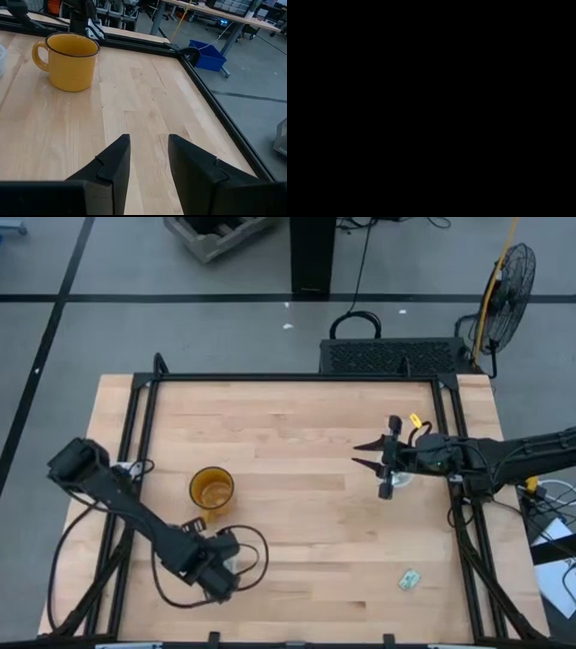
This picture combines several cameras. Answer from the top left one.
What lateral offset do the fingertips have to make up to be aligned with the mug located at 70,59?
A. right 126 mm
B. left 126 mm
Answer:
B
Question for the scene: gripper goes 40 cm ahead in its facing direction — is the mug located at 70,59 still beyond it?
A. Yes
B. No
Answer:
B
